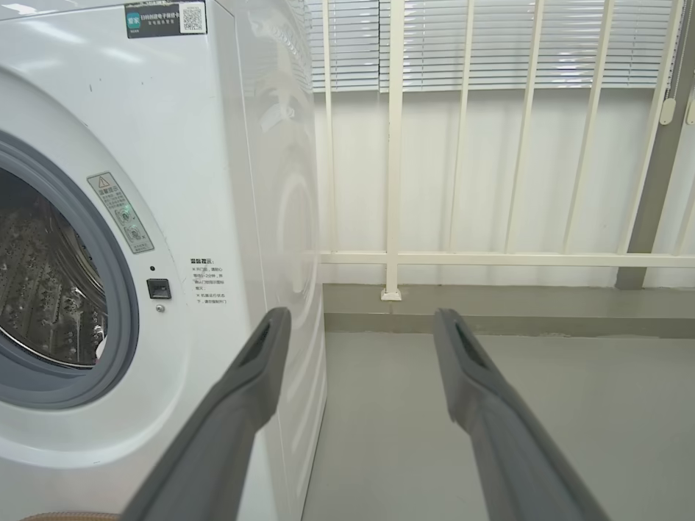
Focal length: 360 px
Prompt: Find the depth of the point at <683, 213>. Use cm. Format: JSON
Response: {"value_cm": 128.5}

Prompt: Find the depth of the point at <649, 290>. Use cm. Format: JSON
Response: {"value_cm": 138.9}

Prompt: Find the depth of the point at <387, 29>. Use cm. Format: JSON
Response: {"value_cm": 121.8}

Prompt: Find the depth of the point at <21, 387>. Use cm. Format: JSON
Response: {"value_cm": 44.8}

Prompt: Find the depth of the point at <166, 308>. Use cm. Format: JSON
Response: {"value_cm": 38.5}

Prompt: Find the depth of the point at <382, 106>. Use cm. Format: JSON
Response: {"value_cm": 130.0}

